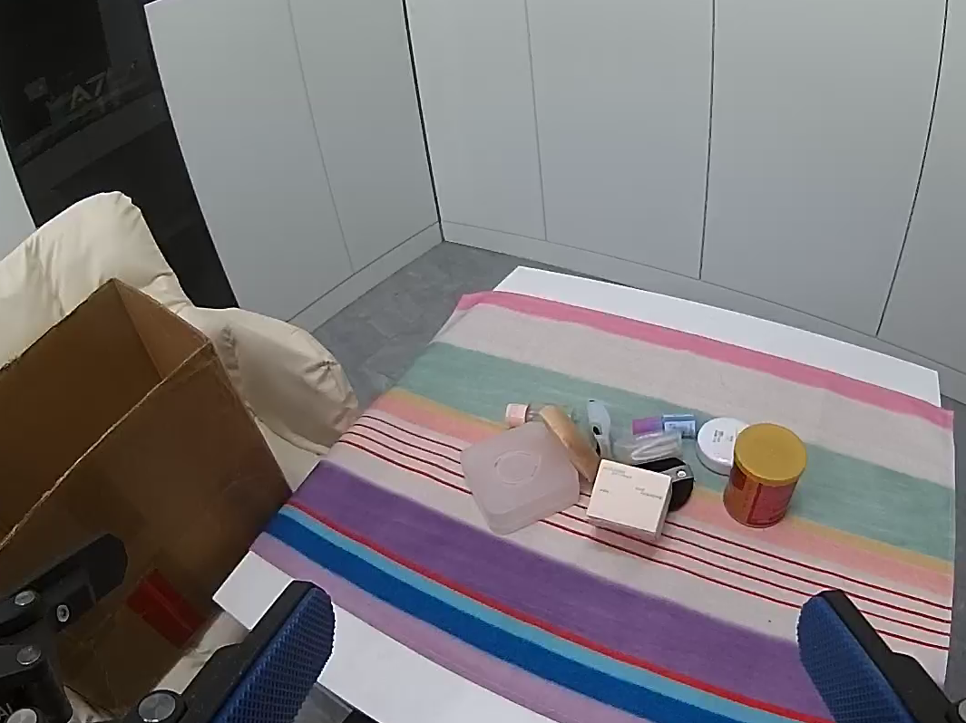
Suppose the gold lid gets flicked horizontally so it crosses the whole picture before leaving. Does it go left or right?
left
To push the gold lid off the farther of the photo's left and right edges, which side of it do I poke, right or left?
right
